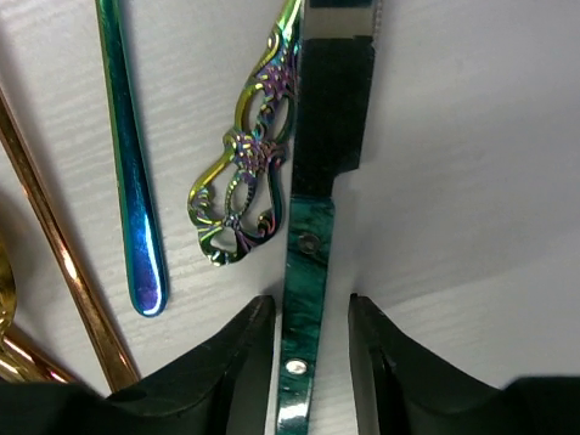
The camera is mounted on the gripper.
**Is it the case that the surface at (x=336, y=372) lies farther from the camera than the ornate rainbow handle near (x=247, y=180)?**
yep

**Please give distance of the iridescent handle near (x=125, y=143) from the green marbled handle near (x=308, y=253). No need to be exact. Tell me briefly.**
It comes to 2 inches.

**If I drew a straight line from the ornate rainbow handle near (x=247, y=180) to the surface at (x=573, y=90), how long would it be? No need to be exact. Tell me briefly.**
approx 3 inches

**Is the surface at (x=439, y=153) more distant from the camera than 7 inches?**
nope

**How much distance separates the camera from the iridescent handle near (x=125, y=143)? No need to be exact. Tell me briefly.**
Maybe 5 inches.

